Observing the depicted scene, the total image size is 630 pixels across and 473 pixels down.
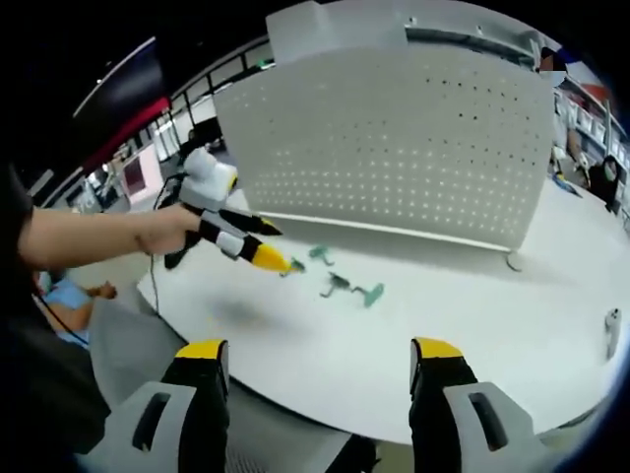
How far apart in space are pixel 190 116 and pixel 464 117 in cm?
544.9

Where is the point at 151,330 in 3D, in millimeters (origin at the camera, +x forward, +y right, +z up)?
(325, -376, -193)

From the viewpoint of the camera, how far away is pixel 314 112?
330 millimetres

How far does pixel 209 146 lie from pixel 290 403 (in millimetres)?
3171

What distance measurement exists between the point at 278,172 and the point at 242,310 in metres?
0.313

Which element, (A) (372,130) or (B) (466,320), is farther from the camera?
(A) (372,130)

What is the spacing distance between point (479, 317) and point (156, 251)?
0.485 metres

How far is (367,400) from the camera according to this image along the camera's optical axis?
0.658ft

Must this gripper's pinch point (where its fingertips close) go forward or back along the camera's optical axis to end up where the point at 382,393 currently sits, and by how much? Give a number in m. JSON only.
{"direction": "forward", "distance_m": 0.076}

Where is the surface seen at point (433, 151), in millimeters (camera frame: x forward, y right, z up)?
(287, 192, 156)

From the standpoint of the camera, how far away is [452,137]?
254mm

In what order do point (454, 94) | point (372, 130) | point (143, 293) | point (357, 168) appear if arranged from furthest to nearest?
point (143, 293) → point (357, 168) → point (372, 130) → point (454, 94)

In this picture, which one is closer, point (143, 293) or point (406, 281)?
point (406, 281)

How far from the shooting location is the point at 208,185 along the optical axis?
0.233m

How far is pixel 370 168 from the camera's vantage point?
36.4 cm

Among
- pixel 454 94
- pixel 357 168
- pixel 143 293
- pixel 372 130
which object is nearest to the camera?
pixel 454 94

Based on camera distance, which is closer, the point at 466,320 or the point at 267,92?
the point at 466,320

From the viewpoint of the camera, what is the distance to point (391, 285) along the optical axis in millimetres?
332

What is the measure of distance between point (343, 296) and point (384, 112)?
31.3cm

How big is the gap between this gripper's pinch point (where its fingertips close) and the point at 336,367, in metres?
0.161

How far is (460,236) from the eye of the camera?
14.18 inches

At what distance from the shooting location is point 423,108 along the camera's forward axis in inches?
9.72

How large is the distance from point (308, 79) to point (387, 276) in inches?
14.96

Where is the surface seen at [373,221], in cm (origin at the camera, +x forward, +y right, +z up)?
(44.1, 11.9, 5.0)

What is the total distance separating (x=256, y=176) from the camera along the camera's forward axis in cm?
49.9

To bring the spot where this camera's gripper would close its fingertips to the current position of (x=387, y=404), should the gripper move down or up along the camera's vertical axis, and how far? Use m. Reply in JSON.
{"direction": "down", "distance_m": 0.141}

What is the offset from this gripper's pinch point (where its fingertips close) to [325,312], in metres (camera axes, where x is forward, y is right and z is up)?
(0.189, -0.001, -0.052)
